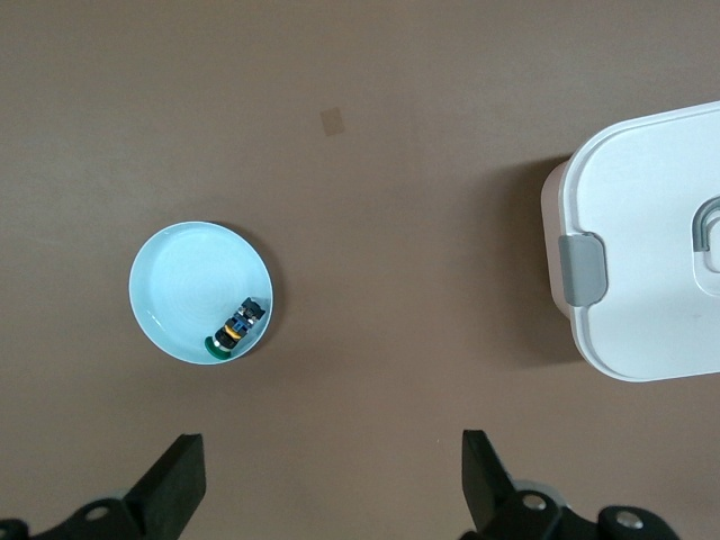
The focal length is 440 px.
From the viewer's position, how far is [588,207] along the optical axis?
0.375 meters

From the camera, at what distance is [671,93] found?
497 mm

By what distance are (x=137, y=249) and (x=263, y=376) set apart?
0.235m

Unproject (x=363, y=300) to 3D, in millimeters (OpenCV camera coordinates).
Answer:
(0, 33, 560)

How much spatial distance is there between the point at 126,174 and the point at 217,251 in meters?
0.149

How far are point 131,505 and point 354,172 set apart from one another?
46.2 centimetres

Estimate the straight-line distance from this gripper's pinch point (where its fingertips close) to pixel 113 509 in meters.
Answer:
0.078

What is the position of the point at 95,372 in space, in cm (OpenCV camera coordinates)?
(-37.3, 13.6, 60.0)

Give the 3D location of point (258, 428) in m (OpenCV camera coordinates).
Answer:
(-0.146, 0.212, 0.601)

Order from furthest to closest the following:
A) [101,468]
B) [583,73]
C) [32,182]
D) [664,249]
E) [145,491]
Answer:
[101,468]
[32,182]
[583,73]
[664,249]
[145,491]

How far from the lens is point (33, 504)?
0.643 metres

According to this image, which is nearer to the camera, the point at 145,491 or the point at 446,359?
the point at 145,491

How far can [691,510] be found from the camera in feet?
1.931

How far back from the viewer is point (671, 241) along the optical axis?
377 millimetres

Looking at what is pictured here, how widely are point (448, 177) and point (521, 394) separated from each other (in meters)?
0.298

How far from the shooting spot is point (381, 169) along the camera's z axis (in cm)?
53.0

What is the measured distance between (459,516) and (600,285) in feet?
1.338

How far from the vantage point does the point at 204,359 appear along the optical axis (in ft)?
1.869

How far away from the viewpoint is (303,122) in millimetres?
524

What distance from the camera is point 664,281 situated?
1.256ft

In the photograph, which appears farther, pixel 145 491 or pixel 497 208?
pixel 497 208

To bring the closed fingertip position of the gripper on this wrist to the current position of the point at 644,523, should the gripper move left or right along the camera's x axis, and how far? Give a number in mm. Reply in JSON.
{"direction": "right", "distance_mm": 70}

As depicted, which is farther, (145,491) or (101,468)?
(101,468)

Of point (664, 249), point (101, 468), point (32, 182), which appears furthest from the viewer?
point (101, 468)

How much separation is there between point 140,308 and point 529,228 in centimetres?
50.8

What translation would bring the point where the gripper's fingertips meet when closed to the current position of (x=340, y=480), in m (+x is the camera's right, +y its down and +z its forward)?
(-0.023, 0.227, 0.445)

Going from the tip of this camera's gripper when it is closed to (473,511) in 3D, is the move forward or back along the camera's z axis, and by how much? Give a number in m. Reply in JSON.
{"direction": "back", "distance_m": 0.031}
